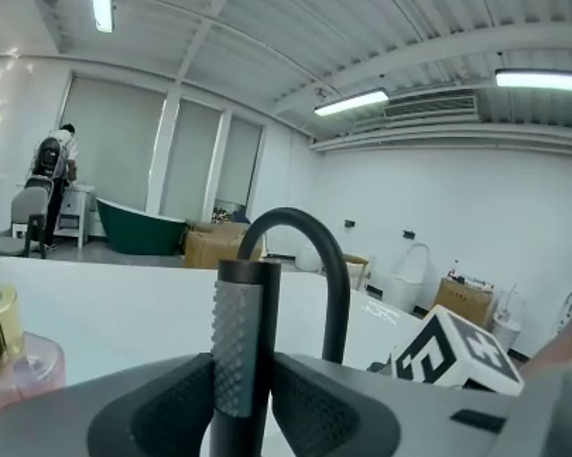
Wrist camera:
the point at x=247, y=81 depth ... 298 cm
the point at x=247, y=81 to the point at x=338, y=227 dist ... 302 cm
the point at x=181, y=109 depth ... 301 cm
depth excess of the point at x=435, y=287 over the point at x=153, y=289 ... 219 cm
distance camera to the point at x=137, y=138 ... 266 cm
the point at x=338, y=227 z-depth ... 424 cm
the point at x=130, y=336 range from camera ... 47 cm
